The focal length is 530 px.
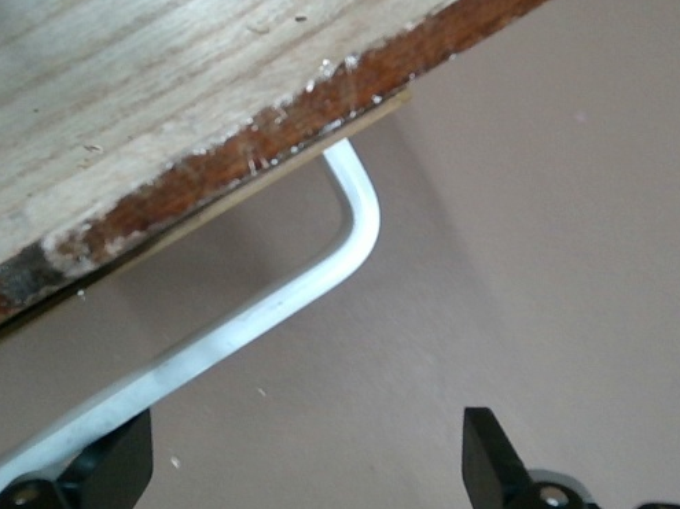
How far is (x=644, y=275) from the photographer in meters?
0.321

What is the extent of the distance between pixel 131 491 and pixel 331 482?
17.0 cm

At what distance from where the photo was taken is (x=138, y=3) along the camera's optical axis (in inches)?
6.59

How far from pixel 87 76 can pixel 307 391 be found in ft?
0.611

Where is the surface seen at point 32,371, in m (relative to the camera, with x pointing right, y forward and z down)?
(-0.148, 0.257, 0.056)

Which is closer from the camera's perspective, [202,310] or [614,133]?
[202,310]

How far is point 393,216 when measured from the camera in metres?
0.288

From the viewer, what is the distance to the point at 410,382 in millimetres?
296

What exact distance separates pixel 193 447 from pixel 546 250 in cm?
22.1

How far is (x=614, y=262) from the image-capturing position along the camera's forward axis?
317 millimetres

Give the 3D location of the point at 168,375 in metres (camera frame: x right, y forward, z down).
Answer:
(-0.043, 0.134, 0.030)

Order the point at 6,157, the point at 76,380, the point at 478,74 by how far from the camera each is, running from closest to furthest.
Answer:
the point at 6,157
the point at 76,380
the point at 478,74

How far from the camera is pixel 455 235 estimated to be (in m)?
0.296

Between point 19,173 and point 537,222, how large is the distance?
256 mm

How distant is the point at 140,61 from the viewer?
16.9cm

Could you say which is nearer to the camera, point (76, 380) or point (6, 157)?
point (6, 157)

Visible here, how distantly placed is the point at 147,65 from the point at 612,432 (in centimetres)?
32.3

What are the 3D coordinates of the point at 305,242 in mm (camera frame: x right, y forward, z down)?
(-18, 279, -7)

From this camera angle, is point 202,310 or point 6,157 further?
point 202,310

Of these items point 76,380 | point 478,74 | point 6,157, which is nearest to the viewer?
point 6,157

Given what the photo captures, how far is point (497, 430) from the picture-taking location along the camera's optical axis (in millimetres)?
137

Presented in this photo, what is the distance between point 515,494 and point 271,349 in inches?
7.08

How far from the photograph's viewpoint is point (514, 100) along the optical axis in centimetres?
29.7
